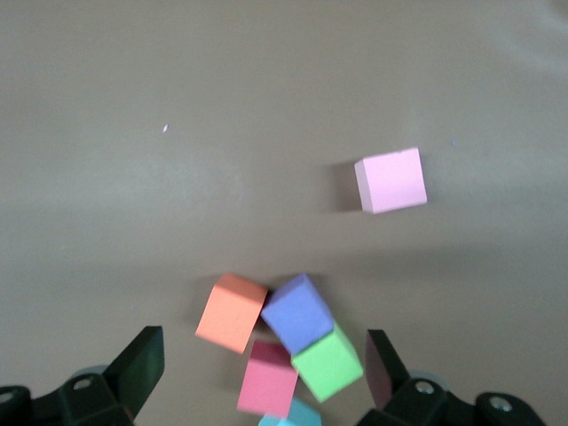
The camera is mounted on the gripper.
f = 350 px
Where along the depth axis is the pink block near 389,177, counting from the camera (cm)?
36.7 cm.
Estimate the physical length of the orange block near 232,312 from the picture. Measure in cm.
8.1 cm.
For this image, determine the depth of the orange block near 232,312. Measure in cm.
38.5 cm.
Ignore everything else; how wide is the orange block near 232,312 (cm)?
5.8 cm.
